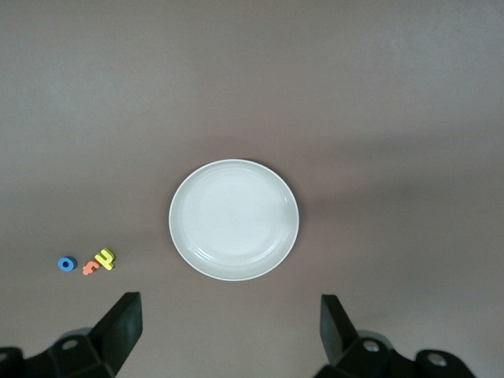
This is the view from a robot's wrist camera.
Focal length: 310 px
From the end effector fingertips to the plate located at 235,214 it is 32.0 centimetres.
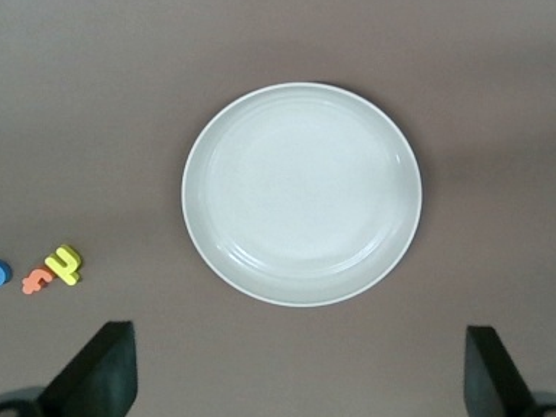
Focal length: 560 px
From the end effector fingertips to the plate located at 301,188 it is 32.0 centimetres.
